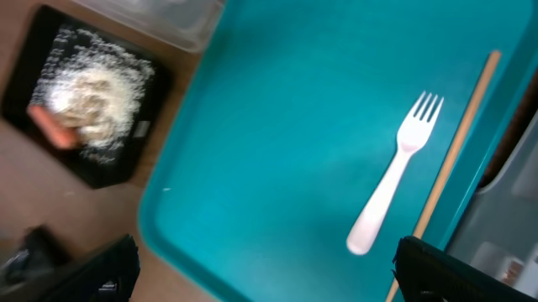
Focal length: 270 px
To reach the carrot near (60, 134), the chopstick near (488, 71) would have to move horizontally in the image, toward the left.
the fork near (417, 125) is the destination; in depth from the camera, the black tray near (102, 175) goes closer
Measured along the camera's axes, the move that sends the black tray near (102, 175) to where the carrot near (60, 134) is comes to 3.2 in left, 2.2 in up and 1.4 in forward.
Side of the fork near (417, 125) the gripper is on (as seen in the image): left
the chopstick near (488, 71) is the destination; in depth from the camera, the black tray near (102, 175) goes closer
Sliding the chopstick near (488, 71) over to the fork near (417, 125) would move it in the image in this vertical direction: down.
